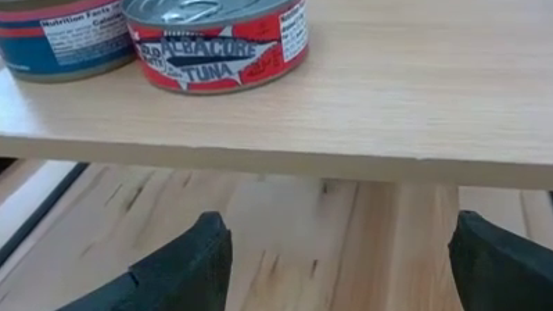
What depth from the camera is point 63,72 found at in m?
0.206

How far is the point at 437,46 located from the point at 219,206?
0.250 m

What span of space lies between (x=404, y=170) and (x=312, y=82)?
0.062 meters

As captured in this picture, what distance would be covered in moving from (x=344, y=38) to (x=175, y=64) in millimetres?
91

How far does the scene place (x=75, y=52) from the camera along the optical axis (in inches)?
7.93

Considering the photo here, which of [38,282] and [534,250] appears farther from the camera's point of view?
[38,282]

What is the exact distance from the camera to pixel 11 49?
0.203 m

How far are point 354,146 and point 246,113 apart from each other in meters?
0.045

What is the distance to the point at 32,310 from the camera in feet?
1.066

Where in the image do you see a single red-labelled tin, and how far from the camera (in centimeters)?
(219, 28), 16.4 centimeters

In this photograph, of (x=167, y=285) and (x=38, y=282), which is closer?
(x=167, y=285)

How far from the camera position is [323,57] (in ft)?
0.682

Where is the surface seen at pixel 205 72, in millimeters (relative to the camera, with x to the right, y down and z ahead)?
(-27, -32, 175)

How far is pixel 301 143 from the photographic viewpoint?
0.153m

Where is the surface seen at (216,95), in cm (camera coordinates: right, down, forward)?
(-2.4, -2.4, 18.4)

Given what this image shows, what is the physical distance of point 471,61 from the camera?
19.2 cm

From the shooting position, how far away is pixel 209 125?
168mm

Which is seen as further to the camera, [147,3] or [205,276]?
[147,3]
